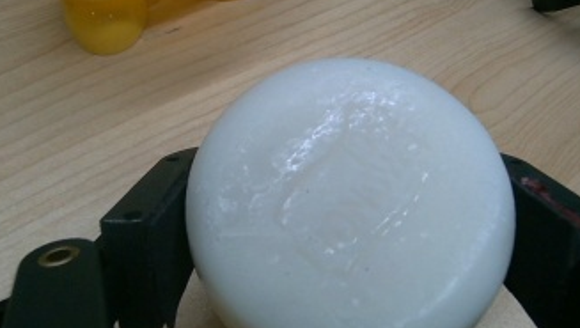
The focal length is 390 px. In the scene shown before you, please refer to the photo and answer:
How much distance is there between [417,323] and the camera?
6.3cm

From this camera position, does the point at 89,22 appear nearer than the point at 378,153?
No

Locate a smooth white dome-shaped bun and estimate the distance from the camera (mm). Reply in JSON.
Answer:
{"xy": [350, 211], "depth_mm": 70}

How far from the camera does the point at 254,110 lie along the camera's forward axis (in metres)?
0.079

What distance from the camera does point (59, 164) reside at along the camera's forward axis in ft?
0.450

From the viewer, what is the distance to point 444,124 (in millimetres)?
76

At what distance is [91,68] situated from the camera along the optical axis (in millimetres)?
158

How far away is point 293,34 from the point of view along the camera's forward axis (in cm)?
17.6

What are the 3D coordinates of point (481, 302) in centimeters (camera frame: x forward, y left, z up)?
(6.7, -3.4, -2.4)

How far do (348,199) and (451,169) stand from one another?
0.068 ft

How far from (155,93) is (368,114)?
106 millimetres

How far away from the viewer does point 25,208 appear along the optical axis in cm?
12.9

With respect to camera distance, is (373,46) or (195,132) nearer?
(195,132)

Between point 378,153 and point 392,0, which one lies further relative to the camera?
point 392,0

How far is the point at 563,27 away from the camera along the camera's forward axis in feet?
0.637

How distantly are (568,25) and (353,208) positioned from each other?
20.1 cm

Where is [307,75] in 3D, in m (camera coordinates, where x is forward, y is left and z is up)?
(0.082, -0.004, 0.019)

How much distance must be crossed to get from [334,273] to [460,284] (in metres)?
0.022
